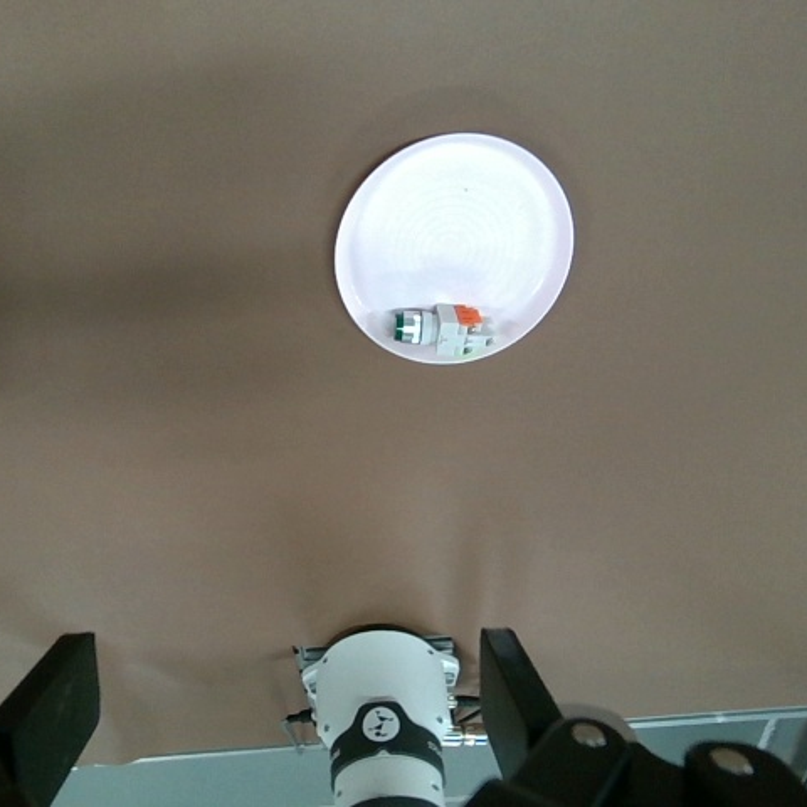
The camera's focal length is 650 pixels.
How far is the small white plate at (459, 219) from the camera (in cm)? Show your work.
True size ≈ 18.4 cm
Opposite edges: (337, 247), (572, 247)
Size in pixels = 572 - 337 = 235 px
Depth = focal length × true size / size in pixels = 650 × 18.4 / 235 = 50.9 cm
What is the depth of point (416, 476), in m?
0.641
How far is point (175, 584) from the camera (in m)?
0.719
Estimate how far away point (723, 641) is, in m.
0.775
